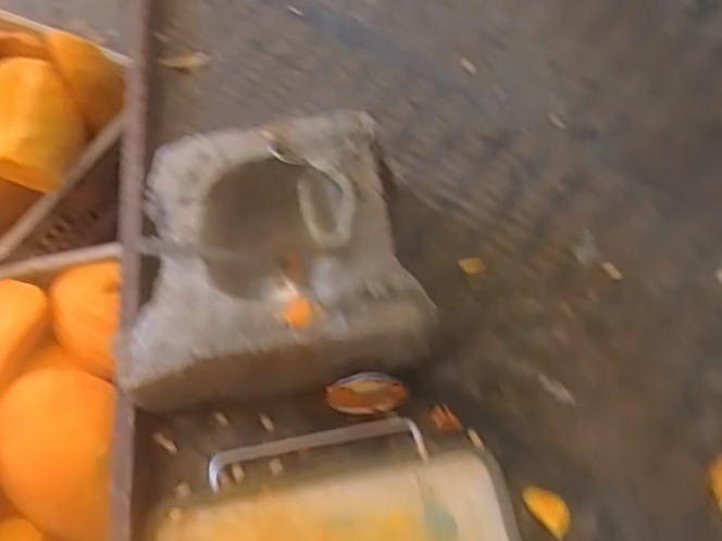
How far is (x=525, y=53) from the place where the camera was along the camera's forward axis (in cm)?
88.7

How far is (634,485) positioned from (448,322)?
0.698 ft

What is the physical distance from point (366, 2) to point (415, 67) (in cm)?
15.0

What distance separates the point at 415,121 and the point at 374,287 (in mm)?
328

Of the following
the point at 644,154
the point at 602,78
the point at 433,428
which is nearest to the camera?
the point at 433,428

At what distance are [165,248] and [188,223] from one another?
4.6cm

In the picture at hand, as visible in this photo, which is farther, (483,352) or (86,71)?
(86,71)

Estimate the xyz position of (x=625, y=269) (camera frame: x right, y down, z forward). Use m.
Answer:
(0.265, -0.001, 0.678)

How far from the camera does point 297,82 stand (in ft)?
2.786

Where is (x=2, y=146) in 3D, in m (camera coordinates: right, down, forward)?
(-0.419, -0.146, 0.793)

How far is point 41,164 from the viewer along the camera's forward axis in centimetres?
78.0

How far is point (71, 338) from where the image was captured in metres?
0.756

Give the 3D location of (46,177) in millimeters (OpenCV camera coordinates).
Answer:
(-355, -105, 763)

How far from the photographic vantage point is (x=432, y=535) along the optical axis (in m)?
0.540

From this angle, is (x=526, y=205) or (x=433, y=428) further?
(x=526, y=205)

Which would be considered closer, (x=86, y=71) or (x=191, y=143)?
(x=191, y=143)

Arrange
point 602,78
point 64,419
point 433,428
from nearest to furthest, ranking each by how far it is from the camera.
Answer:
1. point 433,428
2. point 64,419
3. point 602,78

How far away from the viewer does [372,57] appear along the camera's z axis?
85.2cm

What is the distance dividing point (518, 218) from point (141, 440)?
0.432 m

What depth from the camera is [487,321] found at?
0.646 metres

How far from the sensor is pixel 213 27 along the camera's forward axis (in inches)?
36.03

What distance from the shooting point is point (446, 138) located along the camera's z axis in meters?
0.791

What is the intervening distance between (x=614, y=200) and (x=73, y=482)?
61.9 centimetres
